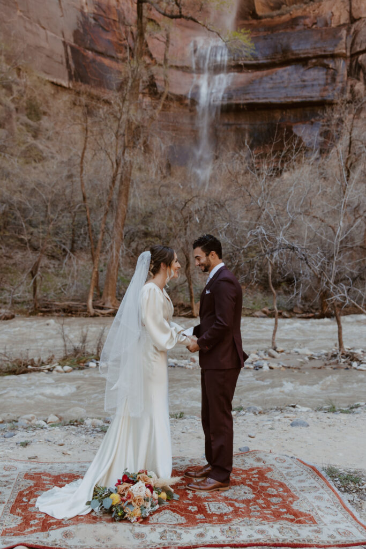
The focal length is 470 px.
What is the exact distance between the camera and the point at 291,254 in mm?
13742

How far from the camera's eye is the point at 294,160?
24828mm

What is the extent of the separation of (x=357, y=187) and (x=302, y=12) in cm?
2153

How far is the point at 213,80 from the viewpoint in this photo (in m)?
31.4

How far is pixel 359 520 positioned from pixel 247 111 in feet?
97.7

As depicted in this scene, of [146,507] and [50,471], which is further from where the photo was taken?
[50,471]

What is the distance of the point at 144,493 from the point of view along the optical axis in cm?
331

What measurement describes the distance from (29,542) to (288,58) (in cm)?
3242

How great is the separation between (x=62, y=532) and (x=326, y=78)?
30.9 meters

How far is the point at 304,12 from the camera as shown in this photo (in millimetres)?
30609

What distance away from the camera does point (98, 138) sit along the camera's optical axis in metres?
21.1

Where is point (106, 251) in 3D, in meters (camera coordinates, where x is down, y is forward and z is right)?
(-0.90, 18.67, -3.02)

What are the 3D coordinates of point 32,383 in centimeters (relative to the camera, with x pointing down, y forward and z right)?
(195, 846, -268)

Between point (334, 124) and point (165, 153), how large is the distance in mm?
9151

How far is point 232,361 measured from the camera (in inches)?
152

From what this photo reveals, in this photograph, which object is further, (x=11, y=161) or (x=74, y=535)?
(x=11, y=161)

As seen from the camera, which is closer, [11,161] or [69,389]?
[69,389]

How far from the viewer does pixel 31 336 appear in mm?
12320

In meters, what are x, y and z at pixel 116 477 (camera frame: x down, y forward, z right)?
(1.56, 3.63, -0.51)

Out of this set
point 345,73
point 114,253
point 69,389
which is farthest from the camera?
point 345,73

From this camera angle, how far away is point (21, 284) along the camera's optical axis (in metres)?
16.9

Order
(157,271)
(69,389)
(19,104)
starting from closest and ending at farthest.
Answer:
(157,271) < (69,389) < (19,104)

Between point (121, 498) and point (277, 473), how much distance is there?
1.55 m
